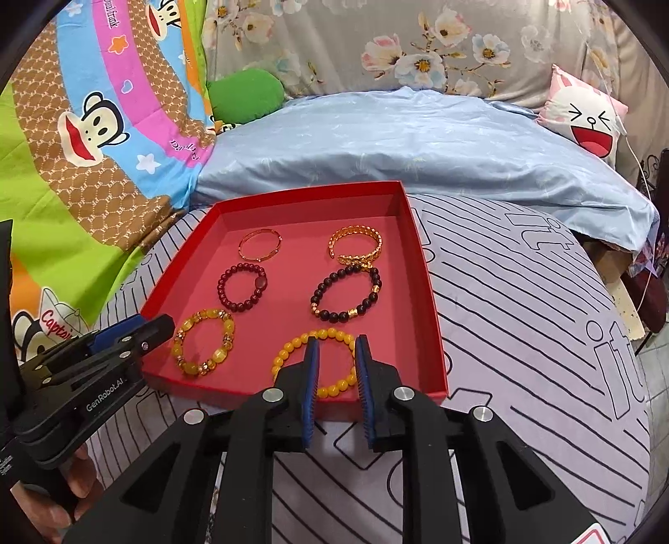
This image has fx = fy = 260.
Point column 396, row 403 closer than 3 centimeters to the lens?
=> No
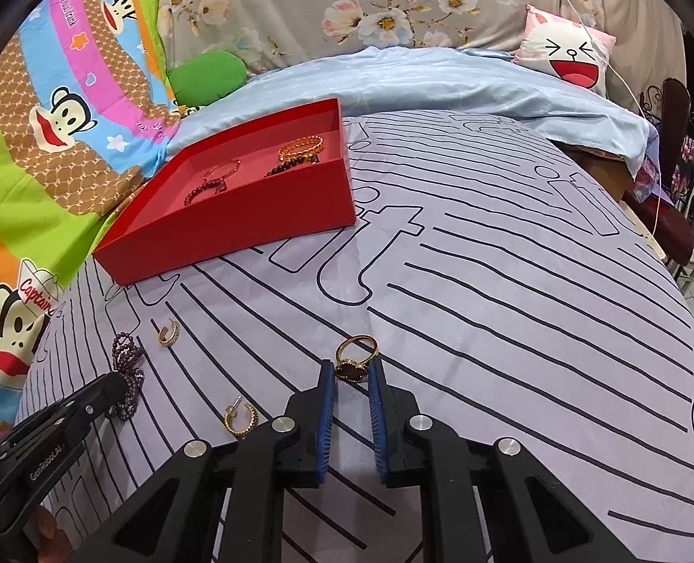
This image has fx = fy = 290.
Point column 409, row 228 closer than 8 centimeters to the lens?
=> No
